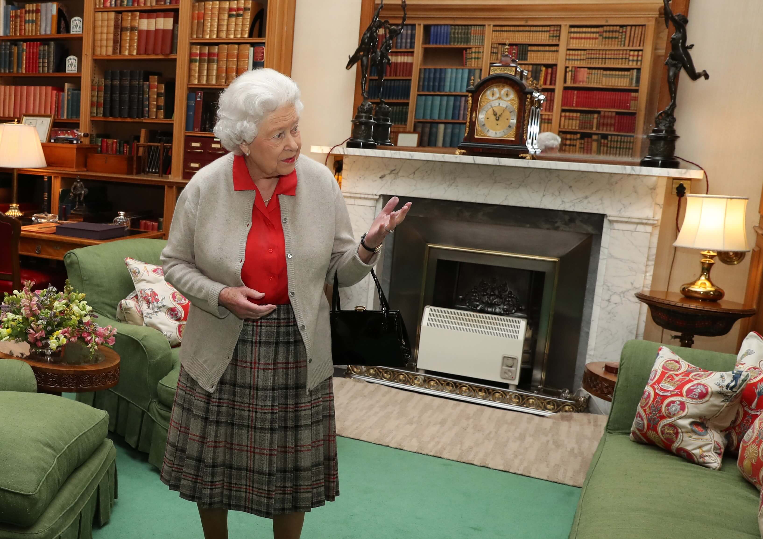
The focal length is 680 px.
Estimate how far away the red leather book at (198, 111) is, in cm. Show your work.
Endpoints: (199, 90), (196, 131)
Actual span ≈ 26.2 cm
Span in the image = √((199 − 196)² + (131 − 90)²) = 41 px
Distance = focal length × actual span / span in the image = 680 × 26.2 / 41 = 434.5 cm
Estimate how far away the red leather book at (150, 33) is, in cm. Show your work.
Endpoints: (152, 13), (149, 54)
Actual span ≈ 27.0 cm
Span in the image = √((152 − 149)² + (54 − 13)²) = 41 px
Distance = focal length × actual span / span in the image = 680 × 27.0 / 41 = 447.8 cm
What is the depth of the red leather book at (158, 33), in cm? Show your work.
Endpoints: (159, 12), (157, 54)
Actual span ≈ 26.9 cm
Span in the image = √((159 − 157)² + (54 − 12)²) = 42 px
Distance = focal length × actual span / span in the image = 680 × 26.9 / 42 = 435.5 cm
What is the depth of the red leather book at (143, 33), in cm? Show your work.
Endpoints: (143, 13), (141, 54)
Actual span ≈ 27.0 cm
Span in the image = √((143 − 141)² + (54 − 13)²) = 41 px
Distance = focal length × actual span / span in the image = 680 × 27.0 / 41 = 447.8 cm
